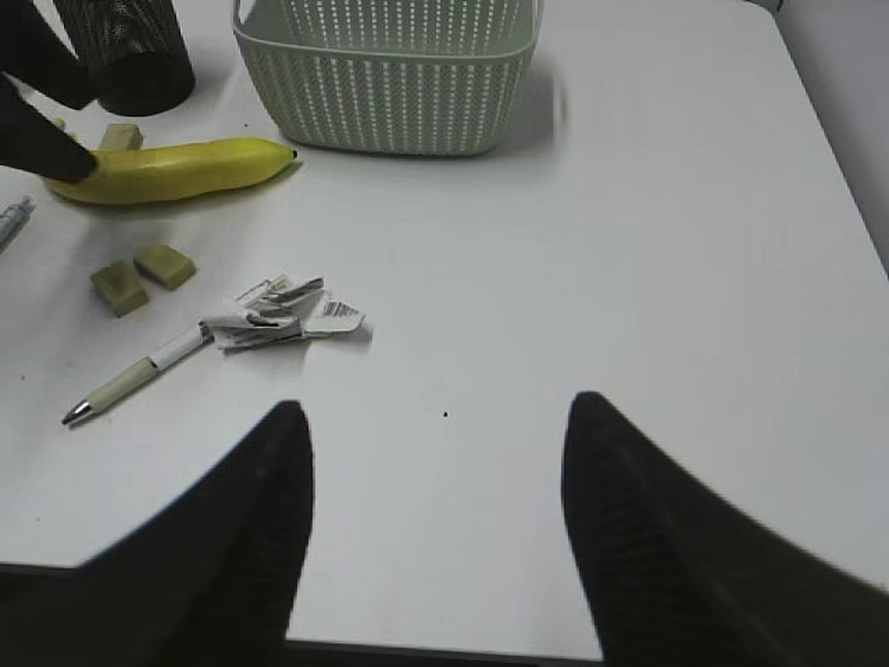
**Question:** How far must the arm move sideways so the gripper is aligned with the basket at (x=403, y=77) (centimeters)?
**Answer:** 1.7 cm left

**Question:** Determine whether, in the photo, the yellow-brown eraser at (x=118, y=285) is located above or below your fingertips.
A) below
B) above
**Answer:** B

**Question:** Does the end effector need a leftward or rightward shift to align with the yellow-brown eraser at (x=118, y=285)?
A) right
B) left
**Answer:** B

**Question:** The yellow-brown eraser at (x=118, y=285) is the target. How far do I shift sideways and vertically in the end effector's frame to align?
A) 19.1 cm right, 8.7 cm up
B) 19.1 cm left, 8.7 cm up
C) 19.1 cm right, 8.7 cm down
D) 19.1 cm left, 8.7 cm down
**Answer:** D

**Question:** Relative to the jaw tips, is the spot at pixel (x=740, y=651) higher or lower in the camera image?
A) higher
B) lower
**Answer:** B

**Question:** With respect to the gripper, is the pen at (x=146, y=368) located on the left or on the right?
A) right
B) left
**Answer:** B

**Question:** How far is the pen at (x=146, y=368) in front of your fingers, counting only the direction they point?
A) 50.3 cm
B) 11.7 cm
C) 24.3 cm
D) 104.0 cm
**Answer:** C

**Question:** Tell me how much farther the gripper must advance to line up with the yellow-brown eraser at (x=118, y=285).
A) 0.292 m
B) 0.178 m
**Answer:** A

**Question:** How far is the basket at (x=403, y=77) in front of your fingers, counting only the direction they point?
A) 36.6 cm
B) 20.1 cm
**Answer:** A

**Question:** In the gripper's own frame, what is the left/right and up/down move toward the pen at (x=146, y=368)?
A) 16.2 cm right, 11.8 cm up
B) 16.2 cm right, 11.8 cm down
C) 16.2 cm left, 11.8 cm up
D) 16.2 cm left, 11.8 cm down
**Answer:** D

